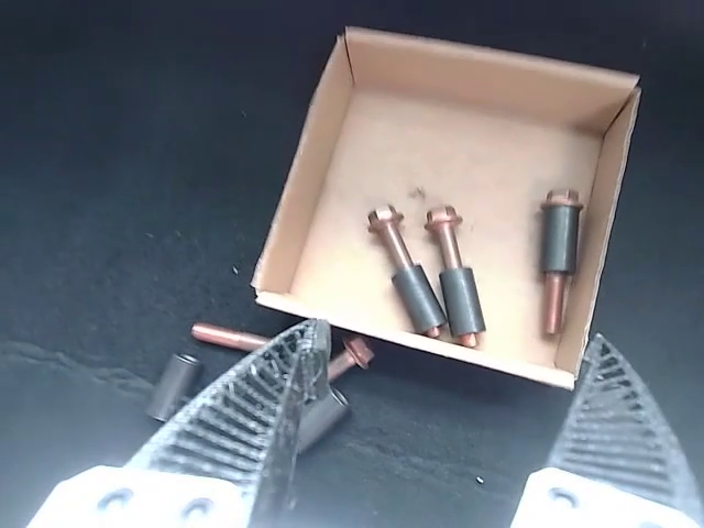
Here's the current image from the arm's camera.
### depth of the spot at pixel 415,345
230 mm.

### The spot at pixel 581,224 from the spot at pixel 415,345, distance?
115 mm.

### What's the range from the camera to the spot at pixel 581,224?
266 mm.

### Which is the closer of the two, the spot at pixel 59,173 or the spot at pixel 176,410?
The spot at pixel 176,410.

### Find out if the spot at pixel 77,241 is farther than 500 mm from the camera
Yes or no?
No.

